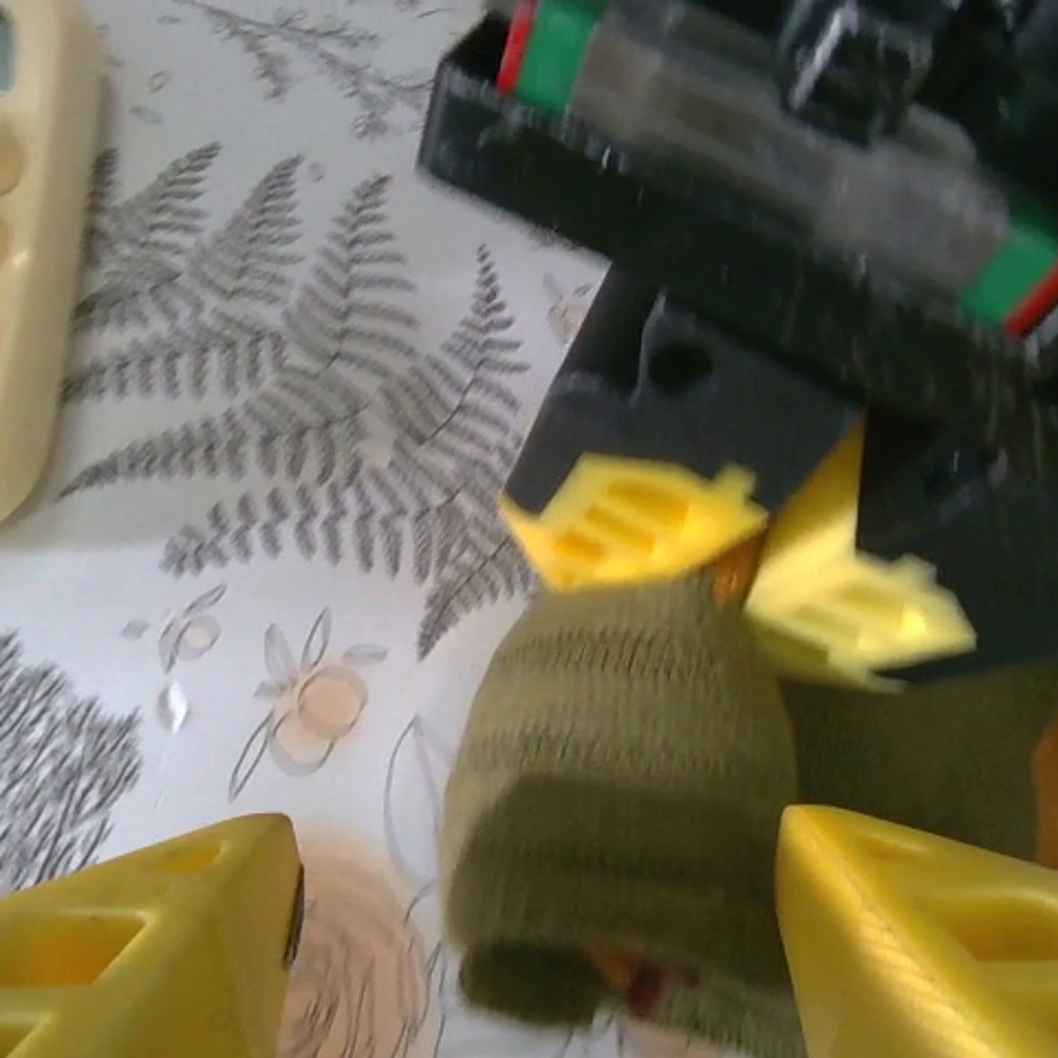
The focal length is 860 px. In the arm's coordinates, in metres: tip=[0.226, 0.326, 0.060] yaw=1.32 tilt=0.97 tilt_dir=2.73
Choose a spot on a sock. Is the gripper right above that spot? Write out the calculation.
Sock: at (622, 783)
Where the gripper would land: (529, 863)
Gap right in the picture ≈ 0.011 m
Gap up in the picture ≈ 0.008 m
Picture right, in the arm's axes = (cos(yaw), sin(yaw)) = (cos(1.32), sin(1.32)) = (0.248, 0.969)
Picture up, in the arm's axes = (-sin(yaw), cos(yaw)) = (-0.969, 0.248)
Move = gap right × picture right + gap up × picture up = 0.011 × (0.248, 0.969) + 0.008 × (-0.969, 0.248) = (-0.005, 0.013) m
New position = tip + move = (0.226, 0.326) + (-0.005, 0.013) = (0.221, 0.339) m
Distance to move = √((-0.005)² + 0.013²) = 0.014 m
Lined up (within 0.02 m)? 0.014 < 0.02, so yes
